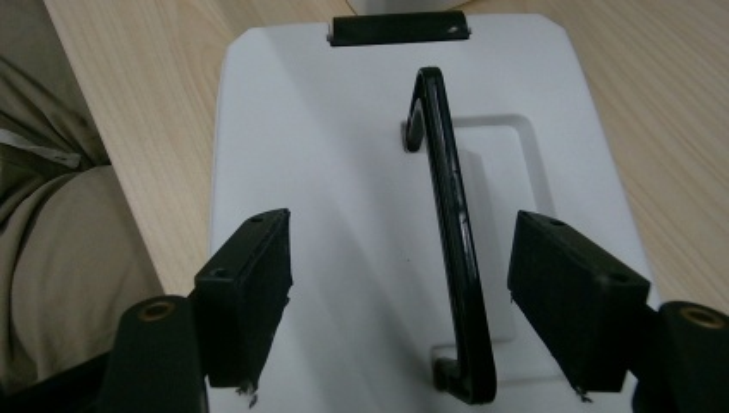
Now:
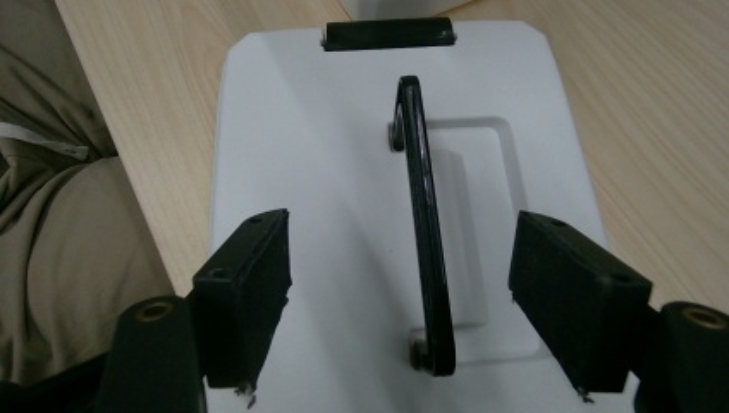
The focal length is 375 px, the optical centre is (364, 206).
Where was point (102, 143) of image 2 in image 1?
[94, 152]
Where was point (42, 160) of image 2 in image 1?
[30, 167]
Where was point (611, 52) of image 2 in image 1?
[629, 48]
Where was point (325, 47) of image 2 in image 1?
[332, 42]
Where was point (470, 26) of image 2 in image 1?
[484, 20]
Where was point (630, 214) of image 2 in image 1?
[658, 217]
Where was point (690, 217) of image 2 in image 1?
[723, 220]
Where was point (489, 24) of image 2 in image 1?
[504, 18]
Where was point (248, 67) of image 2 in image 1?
[249, 64]
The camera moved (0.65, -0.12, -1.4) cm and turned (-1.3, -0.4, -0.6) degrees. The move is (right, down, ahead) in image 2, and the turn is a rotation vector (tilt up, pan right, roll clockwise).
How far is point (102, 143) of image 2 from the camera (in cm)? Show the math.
In image 1: (94, 152)
Lens distortion: small
Corrected for the turn = (94, 152) rotated by (1.3, 0.4, 0.6) degrees = (98, 141)
Disparity in x = 98 - 102 = -4 px, too small to triangulate
Depth by eye ≈ 36.5 cm
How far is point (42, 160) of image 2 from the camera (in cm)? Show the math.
In image 1: (30, 167)
Lens distortion: small
Corrected for the turn = (30, 167) rotated by (1.3, 0.4, 0.6) degrees = (34, 155)
Disparity in x = 34 - 42 = -8 px, too small to triangulate
Depth by eye ≈ 32.1 cm
